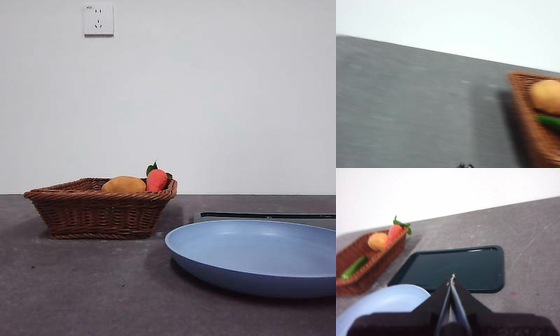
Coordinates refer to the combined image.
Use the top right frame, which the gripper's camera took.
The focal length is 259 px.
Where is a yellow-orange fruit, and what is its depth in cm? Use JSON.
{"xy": [556, 96], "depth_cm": 46.1}
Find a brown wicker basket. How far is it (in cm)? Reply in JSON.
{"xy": [547, 149], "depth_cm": 28.9}
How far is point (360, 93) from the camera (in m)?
0.436
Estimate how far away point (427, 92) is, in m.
0.489
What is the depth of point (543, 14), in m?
0.701
